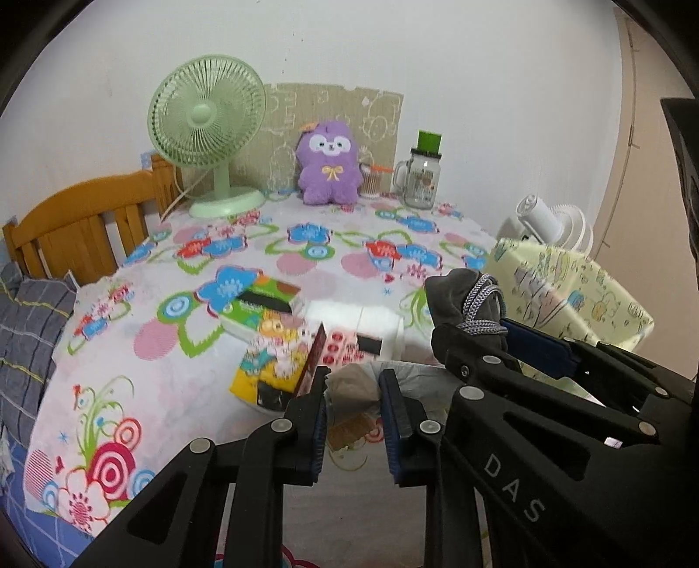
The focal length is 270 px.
Which is at a greater distance from the camera, the flowered table @ [174, 364] or the beige rolled cloth @ [349, 386]?
Answer: the flowered table
Which is at a greater distance from the camera, the green fan @ [210, 131] or the purple plush @ [329, 165]?
Answer: the purple plush
Which is at a greater distance from the camera, point [333, 508] or the white pack @ [363, 323]?
Answer: the white pack @ [363, 323]
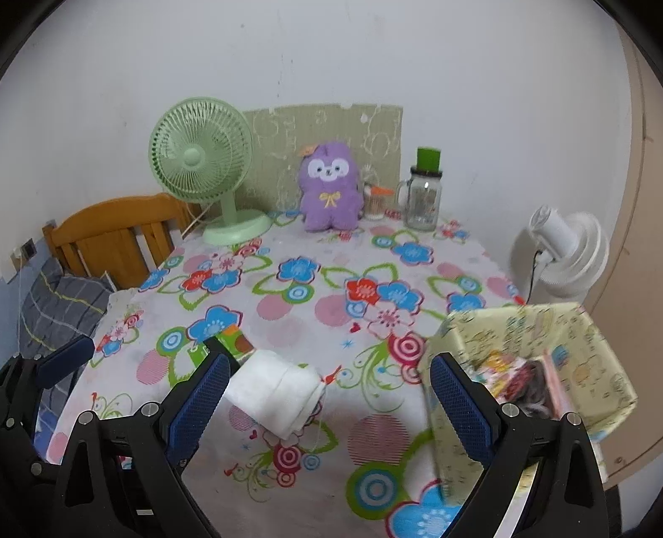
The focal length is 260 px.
Which is at a greater distance from the camera, the patterned storage box @ [528, 331] or point [362, 62]?
Answer: point [362, 62]
Which is at a greater distance from the camera, point [216, 479] or point [146, 236]?
Answer: point [146, 236]
Which is at a greater distance from the camera, point [313, 237] or point [263, 266]?
Answer: point [313, 237]
